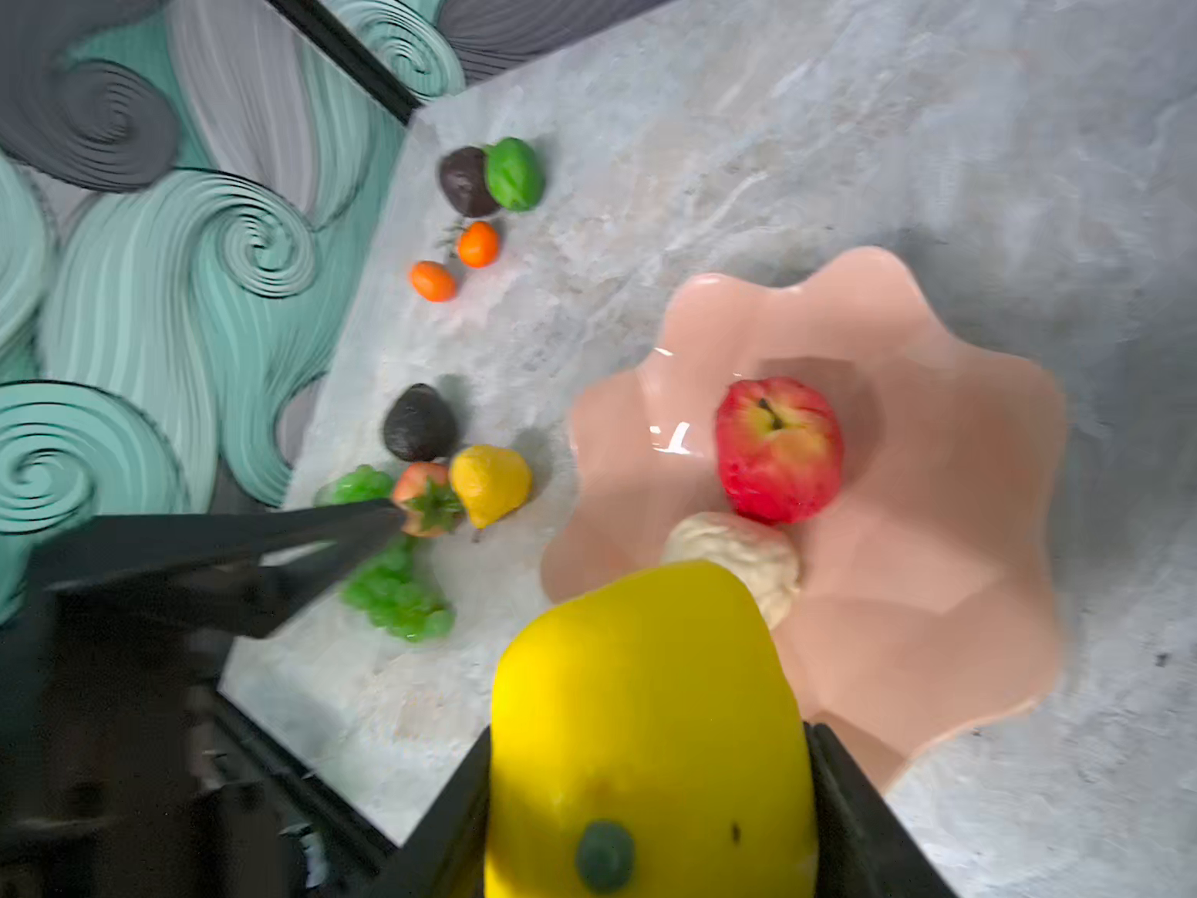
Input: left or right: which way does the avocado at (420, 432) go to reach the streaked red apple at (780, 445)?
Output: right
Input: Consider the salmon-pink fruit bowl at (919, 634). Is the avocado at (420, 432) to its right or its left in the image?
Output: left
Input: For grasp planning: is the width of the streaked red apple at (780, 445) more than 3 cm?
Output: yes
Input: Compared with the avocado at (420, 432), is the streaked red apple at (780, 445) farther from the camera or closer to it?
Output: closer
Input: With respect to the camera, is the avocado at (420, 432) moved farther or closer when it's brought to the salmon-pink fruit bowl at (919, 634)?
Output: closer
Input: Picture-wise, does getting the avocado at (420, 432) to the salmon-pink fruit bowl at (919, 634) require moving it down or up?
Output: down
